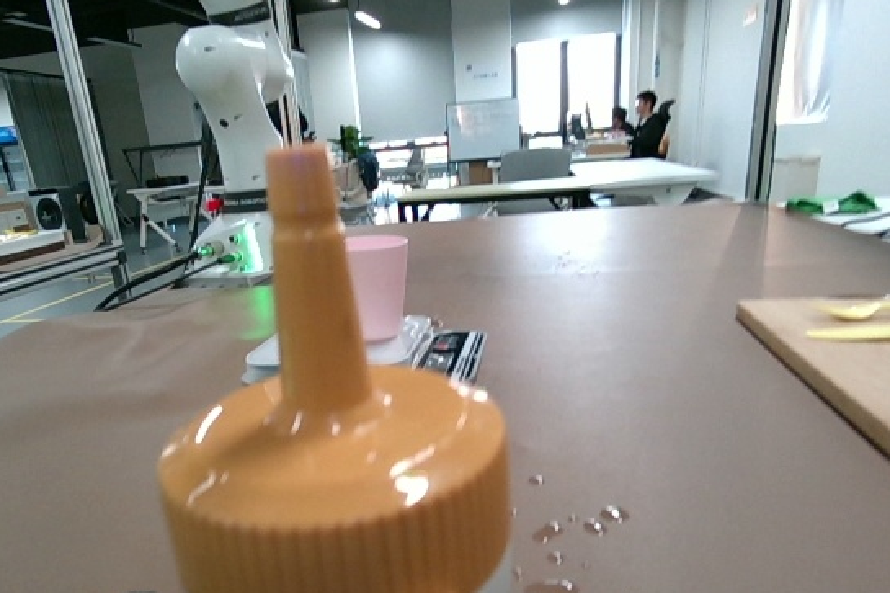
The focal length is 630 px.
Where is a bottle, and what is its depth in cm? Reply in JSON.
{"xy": [337, 495], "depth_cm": 7.4}
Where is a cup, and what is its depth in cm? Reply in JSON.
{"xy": [376, 258], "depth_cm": 52.2}
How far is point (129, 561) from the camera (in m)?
0.341
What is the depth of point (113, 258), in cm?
195.6
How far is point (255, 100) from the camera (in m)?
1.015
